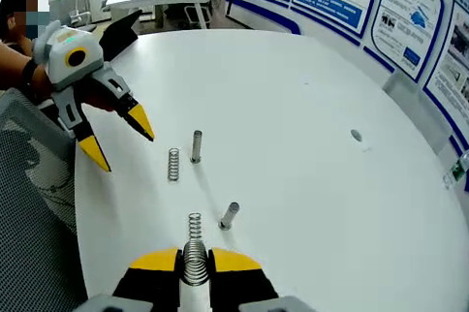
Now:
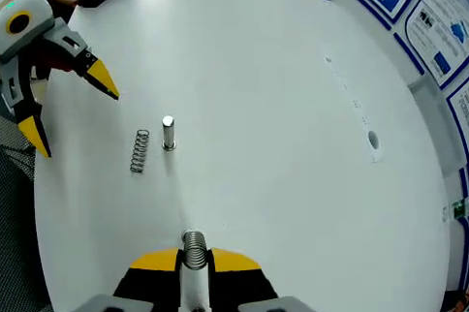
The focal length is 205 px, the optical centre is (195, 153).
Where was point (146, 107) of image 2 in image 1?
[173, 133]
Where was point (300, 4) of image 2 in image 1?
[279, 44]
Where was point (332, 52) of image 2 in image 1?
[311, 78]
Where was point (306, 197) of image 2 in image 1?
[312, 185]
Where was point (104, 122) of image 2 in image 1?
[139, 146]
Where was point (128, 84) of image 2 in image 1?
[154, 119]
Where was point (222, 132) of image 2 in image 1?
[235, 146]
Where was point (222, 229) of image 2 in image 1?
[250, 216]
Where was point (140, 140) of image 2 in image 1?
[172, 156]
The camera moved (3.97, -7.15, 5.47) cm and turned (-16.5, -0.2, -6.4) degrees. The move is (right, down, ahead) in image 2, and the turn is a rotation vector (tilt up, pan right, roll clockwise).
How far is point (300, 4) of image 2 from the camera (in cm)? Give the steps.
In image 1: (279, 44)
Lens distortion: too large to triangulate
Depth by eye ~ 50.3 cm
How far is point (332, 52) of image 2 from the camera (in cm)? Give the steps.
In image 1: (311, 78)
Lens distortion: too large to triangulate
Depth by eye ~ 40.0 cm
